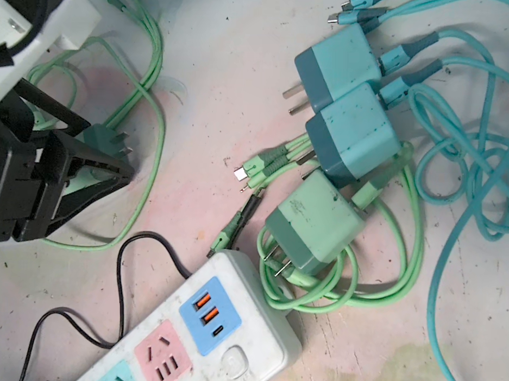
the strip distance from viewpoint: 229mm
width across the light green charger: 45mm
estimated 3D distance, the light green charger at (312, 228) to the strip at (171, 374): 124mm
